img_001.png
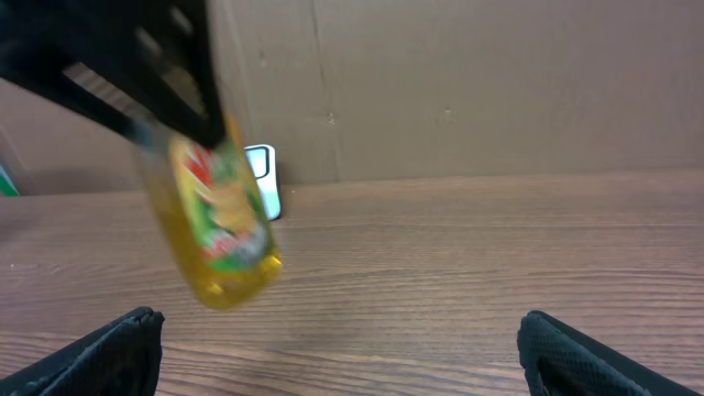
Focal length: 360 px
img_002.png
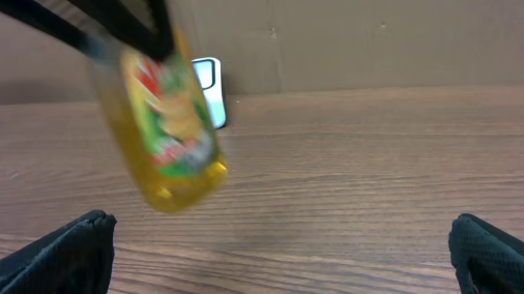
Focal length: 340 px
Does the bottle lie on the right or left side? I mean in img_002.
Left.
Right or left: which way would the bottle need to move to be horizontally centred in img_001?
Right.
